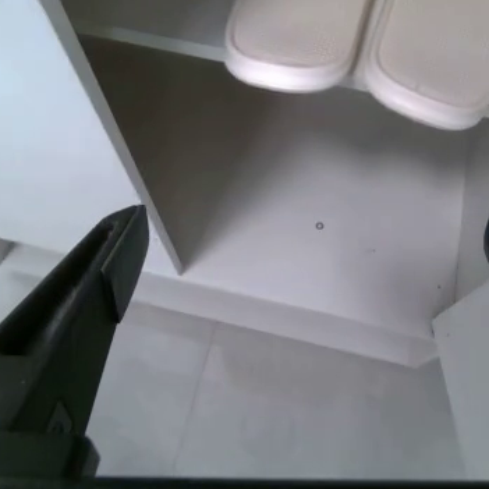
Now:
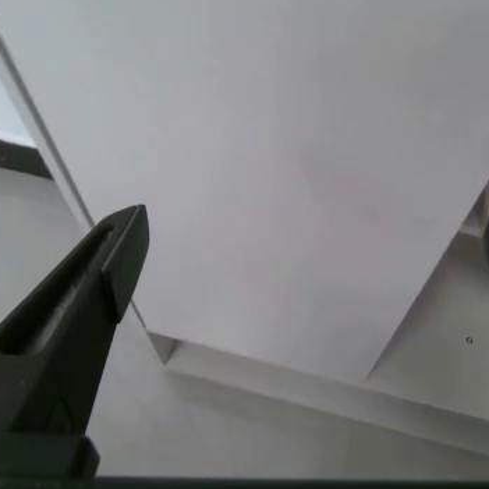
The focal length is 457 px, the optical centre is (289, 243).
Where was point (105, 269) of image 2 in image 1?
on the gripper
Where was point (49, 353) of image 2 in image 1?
on the gripper
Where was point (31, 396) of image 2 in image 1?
on the gripper
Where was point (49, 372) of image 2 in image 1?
on the gripper
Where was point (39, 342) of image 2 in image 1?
on the gripper
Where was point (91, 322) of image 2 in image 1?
on the gripper
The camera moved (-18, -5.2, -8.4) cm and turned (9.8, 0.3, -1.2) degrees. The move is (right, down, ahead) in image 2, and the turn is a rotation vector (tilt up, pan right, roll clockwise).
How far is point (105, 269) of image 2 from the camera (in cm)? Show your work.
Match in image 1: it moves with the camera, so can't triangulate
Depth by eye ≈ 9.5 cm
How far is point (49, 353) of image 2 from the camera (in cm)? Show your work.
Match in image 1: it moves with the camera, so can't triangulate
Depth by eye ≈ 7.3 cm
